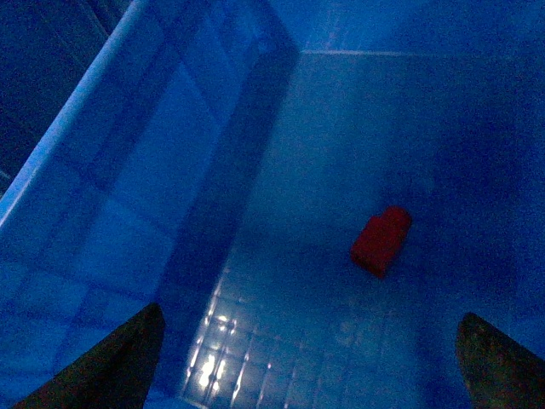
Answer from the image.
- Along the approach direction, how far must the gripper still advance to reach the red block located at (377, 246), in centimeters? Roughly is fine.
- 15 cm.
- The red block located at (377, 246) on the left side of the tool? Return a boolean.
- False
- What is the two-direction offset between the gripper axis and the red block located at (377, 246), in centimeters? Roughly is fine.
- Right by 7 cm, down by 9 cm.
